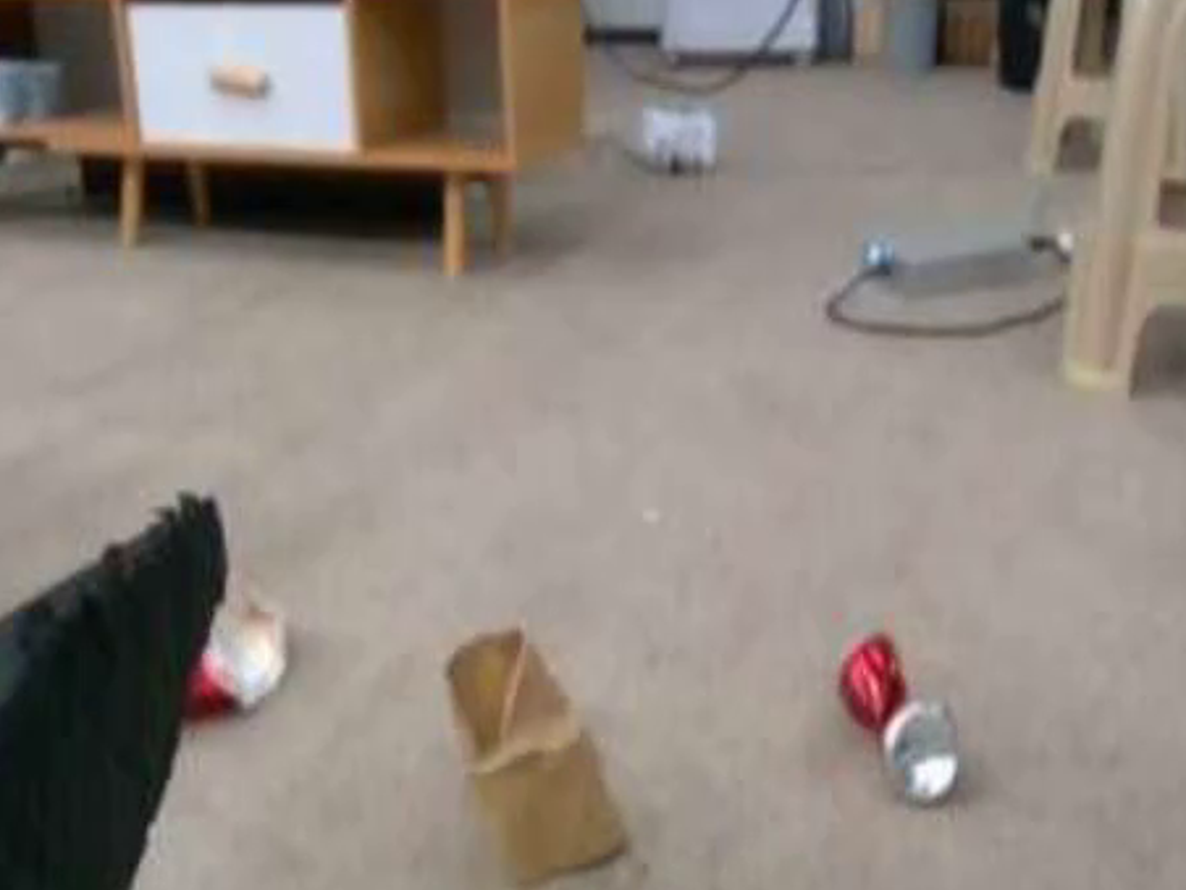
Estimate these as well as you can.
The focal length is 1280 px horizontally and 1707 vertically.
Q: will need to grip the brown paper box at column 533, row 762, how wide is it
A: About 3.0in.
